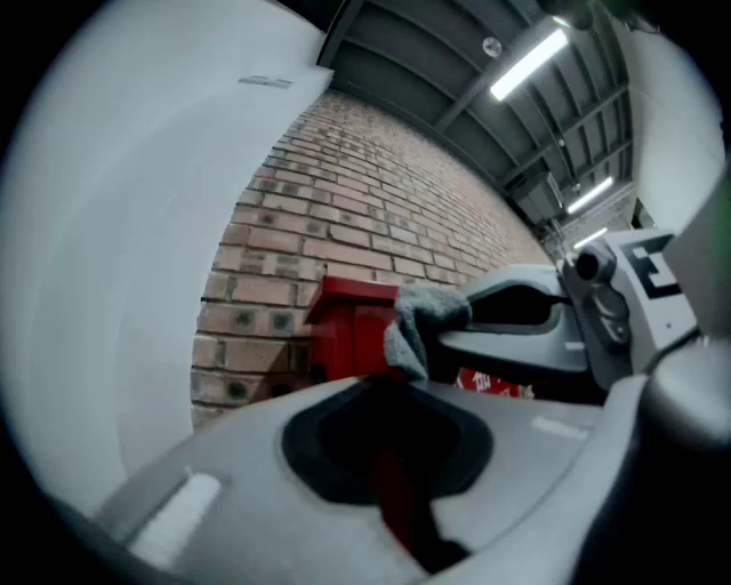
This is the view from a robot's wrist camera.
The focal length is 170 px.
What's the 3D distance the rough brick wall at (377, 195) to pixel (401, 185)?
0.196 m.

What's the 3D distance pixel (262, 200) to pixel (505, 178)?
3.112 m.

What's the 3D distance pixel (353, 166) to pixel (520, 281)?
0.688 m.

